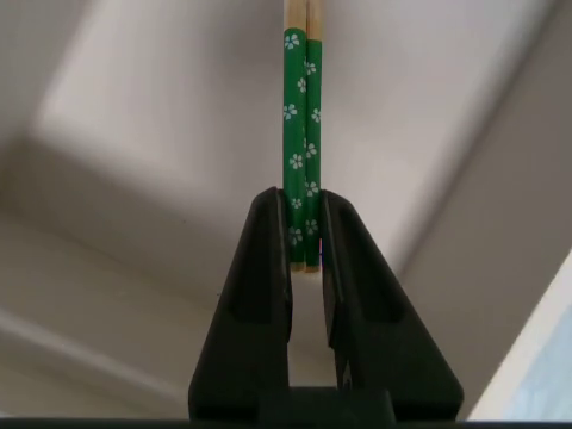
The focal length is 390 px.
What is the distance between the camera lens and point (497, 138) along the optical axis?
30.3 cm

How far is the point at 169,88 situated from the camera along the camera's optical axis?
0.959 feet

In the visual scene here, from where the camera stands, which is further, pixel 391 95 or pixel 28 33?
pixel 391 95

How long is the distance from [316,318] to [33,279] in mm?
211

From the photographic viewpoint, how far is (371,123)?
0.32m

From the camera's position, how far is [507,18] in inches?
12.33

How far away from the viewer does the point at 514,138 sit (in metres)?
0.29

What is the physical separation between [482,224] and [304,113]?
19.7 cm

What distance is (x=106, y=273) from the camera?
0.28 meters

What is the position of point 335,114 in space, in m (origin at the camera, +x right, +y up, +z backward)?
(0.039, 0.079, -0.311)

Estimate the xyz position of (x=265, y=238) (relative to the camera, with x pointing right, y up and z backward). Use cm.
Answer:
(-0.6, -0.6, -10.4)

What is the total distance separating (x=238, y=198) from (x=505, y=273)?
0.19 meters

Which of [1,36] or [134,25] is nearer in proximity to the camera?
[1,36]

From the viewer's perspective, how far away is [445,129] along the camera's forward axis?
0.32m

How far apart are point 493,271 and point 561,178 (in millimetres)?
66

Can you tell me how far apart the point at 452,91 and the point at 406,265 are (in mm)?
146

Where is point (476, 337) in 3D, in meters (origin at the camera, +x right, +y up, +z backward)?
(0.110, -0.072, -0.230)

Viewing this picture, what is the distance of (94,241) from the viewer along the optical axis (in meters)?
0.30

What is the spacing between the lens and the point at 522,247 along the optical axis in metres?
0.23

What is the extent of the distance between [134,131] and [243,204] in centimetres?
10.1
